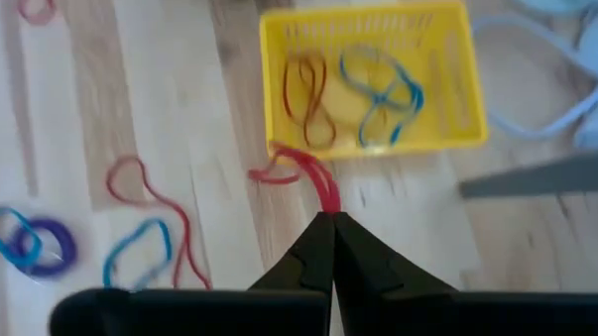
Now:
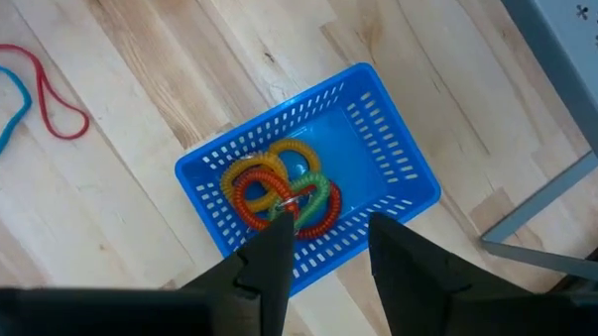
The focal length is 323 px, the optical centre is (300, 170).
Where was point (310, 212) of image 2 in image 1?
out of view
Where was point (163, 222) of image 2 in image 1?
out of view
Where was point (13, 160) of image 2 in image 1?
hidden
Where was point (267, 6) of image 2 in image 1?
[411, 233]
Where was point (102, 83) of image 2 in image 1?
[233, 261]
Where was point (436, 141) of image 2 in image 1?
out of view
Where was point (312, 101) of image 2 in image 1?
out of view
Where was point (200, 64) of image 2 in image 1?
hidden
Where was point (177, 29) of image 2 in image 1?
hidden
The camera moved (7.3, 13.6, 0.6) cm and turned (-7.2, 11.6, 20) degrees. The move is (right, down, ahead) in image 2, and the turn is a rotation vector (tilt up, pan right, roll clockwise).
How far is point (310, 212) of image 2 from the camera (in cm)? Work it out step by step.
Match in image 1: out of view, so can't triangulate
Estimated depth: about 24.0 cm
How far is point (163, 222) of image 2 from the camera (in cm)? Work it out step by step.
Match in image 1: out of view, so can't triangulate
Estimated depth: about 25.6 cm
